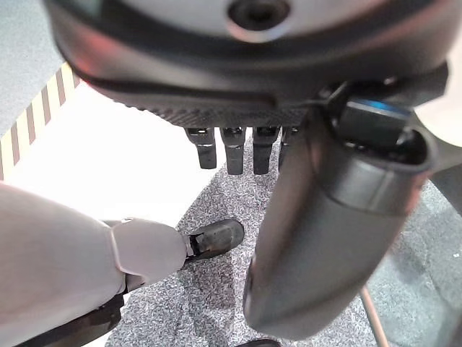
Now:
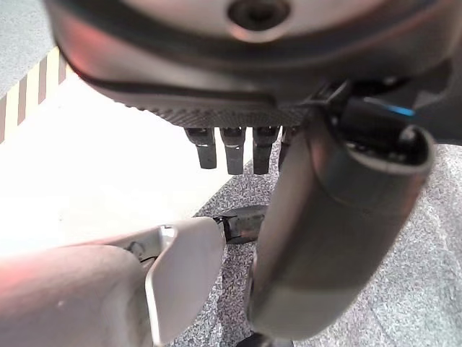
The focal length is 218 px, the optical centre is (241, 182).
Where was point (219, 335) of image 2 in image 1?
[205, 342]
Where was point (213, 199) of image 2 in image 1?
[181, 221]
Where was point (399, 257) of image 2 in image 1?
hidden
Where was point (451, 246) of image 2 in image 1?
hidden
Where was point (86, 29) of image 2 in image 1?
on the gripper
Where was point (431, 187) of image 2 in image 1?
hidden
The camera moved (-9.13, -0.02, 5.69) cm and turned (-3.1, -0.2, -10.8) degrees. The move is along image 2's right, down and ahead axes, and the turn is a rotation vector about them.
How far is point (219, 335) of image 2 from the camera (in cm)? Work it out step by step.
In image 1: (205, 342)
Lens distortion: small
With the camera's turn undone = (205, 342) rotated by (3.1, 0.2, 10.8) degrees = (180, 315)
Disparity in x = 180 - 219 = -39 px
Pixels from centre = 180 - 241 = -61 px
Depth = (focal length * move right - pixels from centre * move ahead) / disparity = (218 * (-9.13) - (-61) * 5.69) / (-39) = (-1990.34 - (-347.09)) / (-39) = -1643.25 / (-39) = 42.1 cm
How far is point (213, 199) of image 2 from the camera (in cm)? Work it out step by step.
In image 1: (181, 221)
Lens distortion: small
With the camera's turn undone = (181, 221) rotated by (3.1, 0.2, 10.8) degrees = (177, 197)
Disparity in x = 177 - 213 = -36 px
Pixels from centre = 177 - 241 = -64 px
Depth = (focal length * move right - pixels from centre * move ahead) / disparity = (218 * (-9.13) - (-64) * 5.69) / (-36) = (-1990.34 - (-364.16)) / (-36) = -1626.18 / (-36) = 45.2 cm
